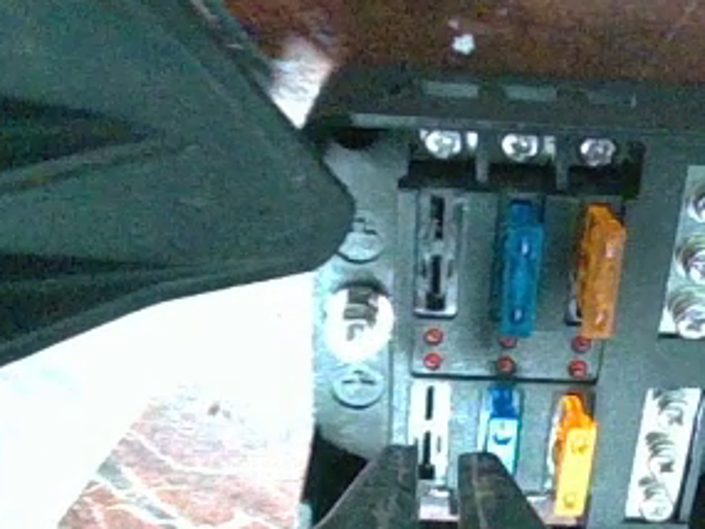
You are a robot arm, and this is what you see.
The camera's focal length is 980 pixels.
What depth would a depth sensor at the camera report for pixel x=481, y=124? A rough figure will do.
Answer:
Around 14 cm
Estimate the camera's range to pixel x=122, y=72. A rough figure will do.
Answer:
Around 10 cm
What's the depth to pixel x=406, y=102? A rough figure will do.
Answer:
Around 14 cm
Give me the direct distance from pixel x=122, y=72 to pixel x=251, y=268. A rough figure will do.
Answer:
Around 4 cm
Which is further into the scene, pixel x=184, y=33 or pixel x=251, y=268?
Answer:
Pixel x=251, y=268
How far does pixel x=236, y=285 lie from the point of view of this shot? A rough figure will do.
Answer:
Around 14 cm
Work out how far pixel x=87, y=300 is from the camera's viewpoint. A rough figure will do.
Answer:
Around 12 cm
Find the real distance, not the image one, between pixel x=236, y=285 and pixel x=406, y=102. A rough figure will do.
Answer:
Around 4 cm
